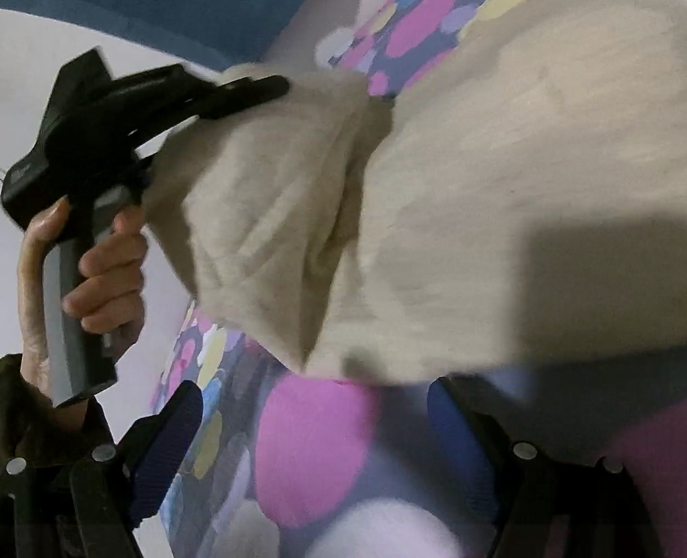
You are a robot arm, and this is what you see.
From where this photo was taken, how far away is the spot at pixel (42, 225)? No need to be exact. 12 centimeters
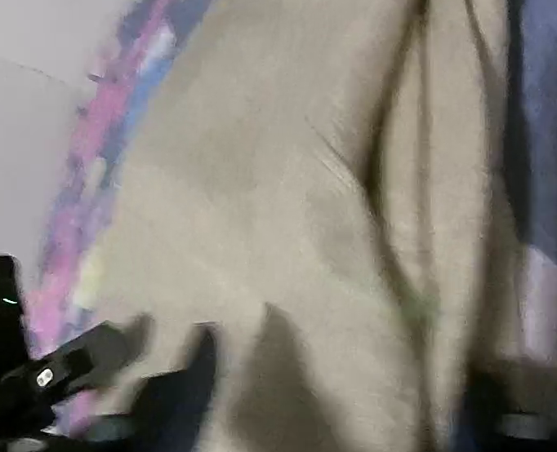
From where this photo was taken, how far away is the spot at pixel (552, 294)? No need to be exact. 9 centimeters
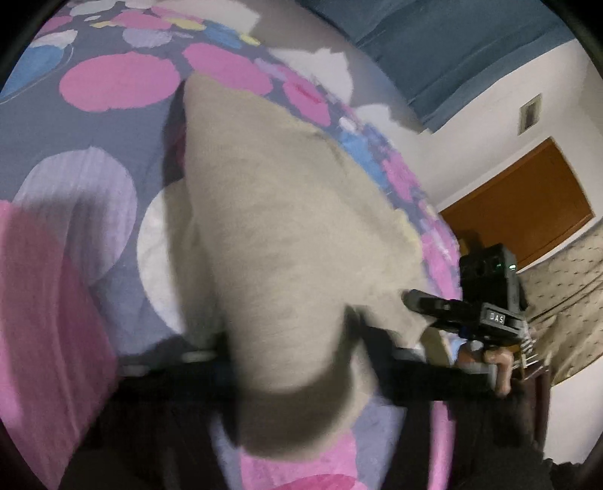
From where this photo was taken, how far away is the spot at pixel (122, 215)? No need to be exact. 9 centimeters
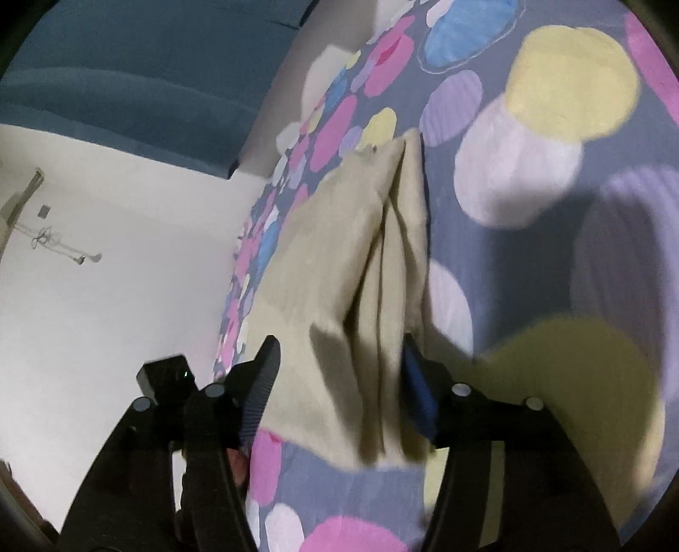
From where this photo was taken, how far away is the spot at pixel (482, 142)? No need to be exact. 12 centimeters
